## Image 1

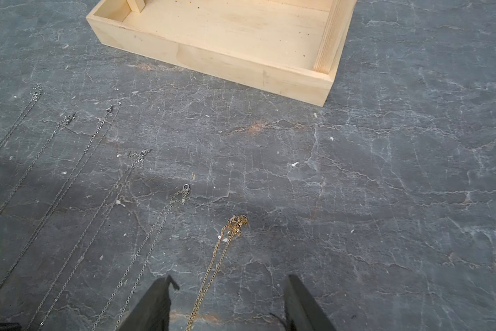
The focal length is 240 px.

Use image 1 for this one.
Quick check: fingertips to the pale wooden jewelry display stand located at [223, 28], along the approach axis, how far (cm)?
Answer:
30.4
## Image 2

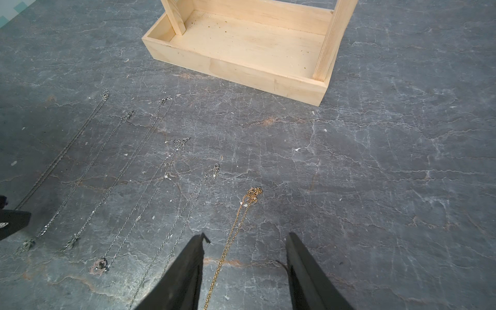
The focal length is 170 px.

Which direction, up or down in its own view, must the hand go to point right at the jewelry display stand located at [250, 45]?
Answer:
up
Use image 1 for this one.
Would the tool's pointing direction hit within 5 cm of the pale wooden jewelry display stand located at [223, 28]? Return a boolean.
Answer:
false
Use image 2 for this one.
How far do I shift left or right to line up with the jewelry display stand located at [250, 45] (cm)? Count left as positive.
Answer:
-0.7
